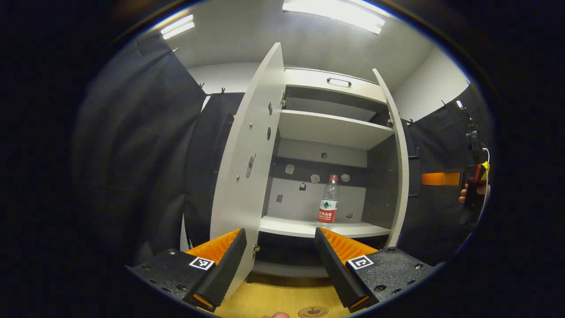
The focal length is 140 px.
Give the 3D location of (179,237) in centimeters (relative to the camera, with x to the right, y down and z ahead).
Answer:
(-73.7, 62.3, 67.5)

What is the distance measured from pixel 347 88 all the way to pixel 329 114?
201mm

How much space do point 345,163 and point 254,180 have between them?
556 mm

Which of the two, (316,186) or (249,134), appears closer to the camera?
(249,134)

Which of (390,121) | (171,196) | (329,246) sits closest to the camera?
(329,246)

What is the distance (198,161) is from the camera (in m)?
0.879

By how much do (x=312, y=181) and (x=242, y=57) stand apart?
5.919 feet

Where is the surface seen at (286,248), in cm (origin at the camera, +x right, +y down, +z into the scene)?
(2.3, 50.0, 59.1)

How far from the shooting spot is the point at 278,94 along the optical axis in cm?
38.7

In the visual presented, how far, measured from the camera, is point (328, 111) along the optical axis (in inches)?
25.54

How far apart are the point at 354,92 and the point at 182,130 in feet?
3.324

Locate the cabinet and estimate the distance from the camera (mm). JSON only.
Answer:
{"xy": [329, 84], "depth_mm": 494}

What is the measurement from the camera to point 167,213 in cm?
62.1

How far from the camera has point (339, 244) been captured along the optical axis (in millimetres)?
97

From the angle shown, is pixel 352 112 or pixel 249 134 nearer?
pixel 249 134

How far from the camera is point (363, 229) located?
410 mm

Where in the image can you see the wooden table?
(274, 300)

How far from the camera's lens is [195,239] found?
2.582 ft

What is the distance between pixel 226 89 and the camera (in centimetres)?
110.4
